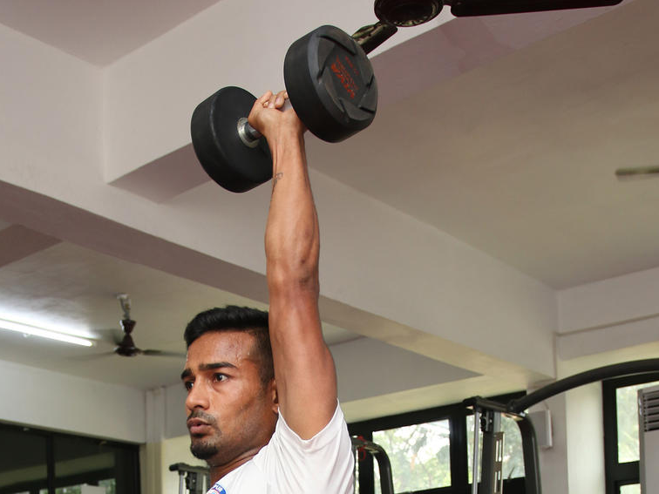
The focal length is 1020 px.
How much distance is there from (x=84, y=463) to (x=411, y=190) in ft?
13.5

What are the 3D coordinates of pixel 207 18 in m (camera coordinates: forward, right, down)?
(3.30, -0.40, -0.74)

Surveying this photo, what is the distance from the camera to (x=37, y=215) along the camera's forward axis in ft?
10.8

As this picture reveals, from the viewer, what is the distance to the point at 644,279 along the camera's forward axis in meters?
5.88

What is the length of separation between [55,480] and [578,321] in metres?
3.92

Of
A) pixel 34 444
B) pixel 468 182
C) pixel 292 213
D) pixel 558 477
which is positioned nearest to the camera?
pixel 292 213

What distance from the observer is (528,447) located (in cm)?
473

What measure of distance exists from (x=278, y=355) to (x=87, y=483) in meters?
6.84

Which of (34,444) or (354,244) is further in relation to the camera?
(34,444)

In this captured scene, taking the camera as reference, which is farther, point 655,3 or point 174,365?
point 174,365

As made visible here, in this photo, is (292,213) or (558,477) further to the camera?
(558,477)

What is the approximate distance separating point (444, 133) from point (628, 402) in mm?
2858

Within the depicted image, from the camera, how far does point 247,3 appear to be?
3.17 m

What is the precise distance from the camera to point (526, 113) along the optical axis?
4127 mm

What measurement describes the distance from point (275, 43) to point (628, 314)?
353cm

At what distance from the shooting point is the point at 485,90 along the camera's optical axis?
395cm

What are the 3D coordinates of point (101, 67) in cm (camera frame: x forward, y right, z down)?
(358, -81, -64)

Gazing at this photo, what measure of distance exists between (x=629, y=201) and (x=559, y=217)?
1.17 ft

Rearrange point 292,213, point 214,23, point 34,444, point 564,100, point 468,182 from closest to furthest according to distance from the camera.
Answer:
point 292,213 < point 214,23 < point 564,100 < point 468,182 < point 34,444

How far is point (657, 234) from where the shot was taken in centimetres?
540

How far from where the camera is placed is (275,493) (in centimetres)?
129

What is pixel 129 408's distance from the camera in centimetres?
796

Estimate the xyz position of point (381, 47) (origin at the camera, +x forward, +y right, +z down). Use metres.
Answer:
(2.73, 0.14, -0.53)
